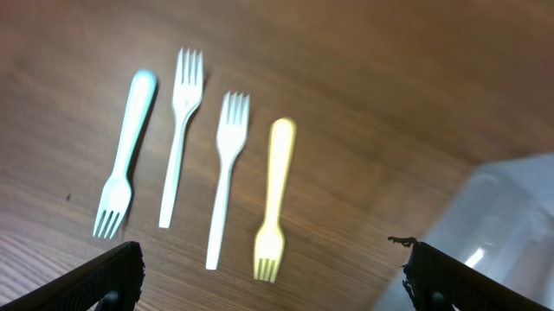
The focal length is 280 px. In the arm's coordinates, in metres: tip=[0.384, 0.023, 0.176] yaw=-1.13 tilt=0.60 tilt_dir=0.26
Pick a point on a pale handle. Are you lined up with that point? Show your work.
Pale handle: at (283, 128)
Going straight down, the gripper lands at: (253, 214)
Offset right in the image ≈ 0.029 m
Offset up in the image ≈ 0.087 m
Image right, in the arm's axes = (cos(yaw), sin(yaw)) = (cos(-1.13), sin(-1.13)) = (0.427, -0.904)
Image up, in the arm's axes = (-sin(yaw), cos(yaw)) = (0.904, 0.427)
Move = offset right * image right + offset up * image up = 0.029 * (0.427, -0.904) + 0.087 * (0.904, 0.427) = (0.091, 0.011) m
New position = tip + move = (0.384, 0.023) + (0.091, 0.011) = (0.475, 0.034) m
Length of the move = sqrt(0.091^2 + 0.011^2) = 0.092 m
Lined up (within 0.02 m)? 0.092 >= 0.02, so no
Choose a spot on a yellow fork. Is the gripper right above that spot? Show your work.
Yellow fork: at (270, 238)
Going straight down, the gripper lands at: (253, 214)
Offset right in the image ≈ 0.017 m
Offset up in the image ≈ -0.022 m
Image right, in the arm's axes = (cos(yaw), sin(yaw)) = (cos(-1.13), sin(-1.13)) = (0.427, -0.904)
Image up, in the arm's axes = (-sin(yaw), cos(yaw)) = (0.904, 0.427)
Move = offset right * image right + offset up * image up = 0.017 * (0.427, -0.904) + (-0.022) * (0.904, 0.427) = (-0.013, -0.025) m
New position = tip + move = (0.384, 0.023) + (-0.013, -0.025) = (0.371, -0.002) m
Length of the move = sqrt((-0.013)^2 + (-0.025)^2) = 0.028 m
Lined up (within 0.02 m)? 0.028 >= 0.02, so no
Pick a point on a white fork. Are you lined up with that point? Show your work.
White fork: at (235, 109)
Going straight down, the gripper lands at: (253, 214)
Offset right in the image ≈ -0.020 m
Offset up in the image ≈ 0.106 m
Image right, in the arm's axes = (cos(yaw), sin(yaw)) = (cos(-1.13), sin(-1.13)) = (0.427, -0.904)
Image up, in the arm's axes = (-sin(yaw), cos(yaw)) = (0.904, 0.427)
Move = offset right * image right + offset up * image up = -0.020 * (0.427, -0.904) + 0.106 * (0.904, 0.427) = (0.087, 0.063) m
New position = tip + move = (0.384, 0.023) + (0.087, 0.063) = (0.471, 0.086) m
Length of the move = sqrt(0.087^2 + 0.063^2) = 0.107 m
Lined up (within 0.02 m)? 0.107 >= 0.02, so no
